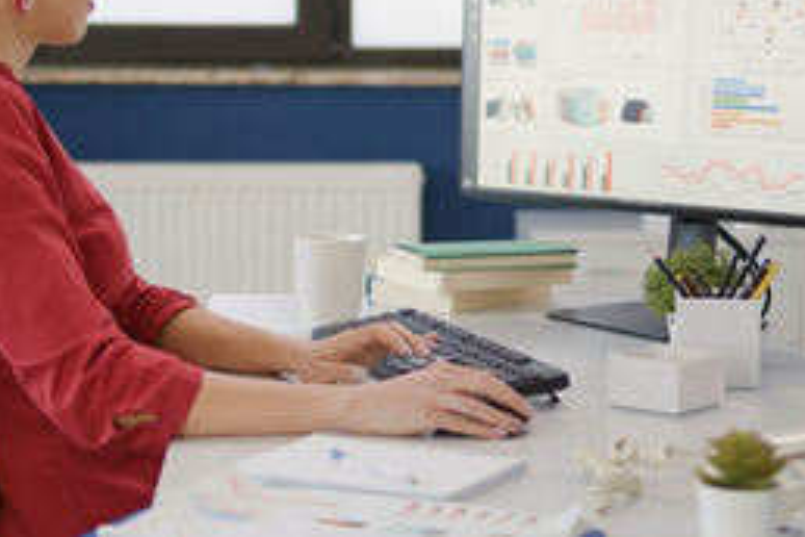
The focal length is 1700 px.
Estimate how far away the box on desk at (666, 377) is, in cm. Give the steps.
Edges: (606, 379), (726, 379)
Actual size ~ 11.8 cm
Size in pixels = 726 - 606 = 120 px
Depth = focal length * actual size / size in pixels = 1700 * 11.8 / 120 = 167.2 cm
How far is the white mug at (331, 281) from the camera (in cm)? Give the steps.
Edges: (329, 234), (329, 325)
Actual size ~ 11.3 cm
Size in pixels = 325 - 234 = 91 px
Depth = focal length * actual size / size in pixels = 1700 * 11.3 / 91 = 211.1 cm
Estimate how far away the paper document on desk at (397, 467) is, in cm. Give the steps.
Edges: (249, 458), (516, 476)
Actual size ~ 21.7 cm
Size in pixels = sqrt((516 - 249)**2 + (476 - 458)**2) = 268 px
Depth = focal length * actual size / size in pixels = 1700 * 21.7 / 268 = 137.6 cm
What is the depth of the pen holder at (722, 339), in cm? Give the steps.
Edges: (668, 342), (762, 342)
Actual size ~ 9.8 cm
Size in pixels = 762 - 668 = 94 px
Depth = focal length * actual size / size in pixels = 1700 * 9.8 / 94 = 177.2 cm
